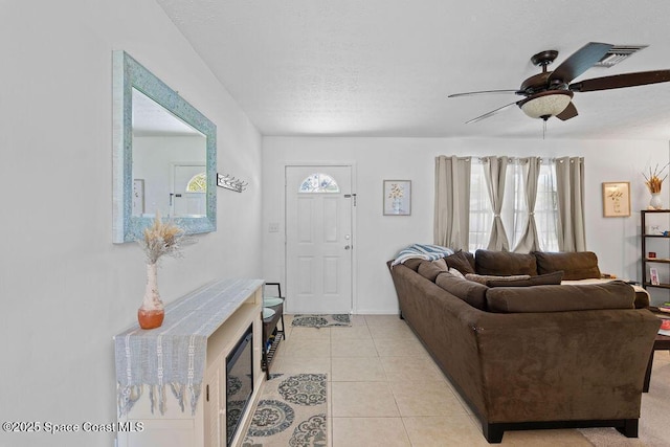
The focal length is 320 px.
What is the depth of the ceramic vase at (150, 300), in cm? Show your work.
Opposite edges: (151, 263), (150, 329)
True span ≈ 28.2 cm
Span in the image = sqrt((151 - 150)^2 + (329 - 263)^2) = 66 px
Distance from the camera = focal length * true span / span in the image = 320 * 28.2 / 66 = 136.7 cm
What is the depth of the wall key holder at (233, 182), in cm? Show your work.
Opposite edges: (216, 178), (246, 188)
True span ≈ 29.4 cm
Span in the image = sqrt((246 - 216)^2 + (188 - 178)^2) = 32 px
Distance from the camera = focal length * true span / span in the image = 320 * 29.4 / 32 = 294.0 cm
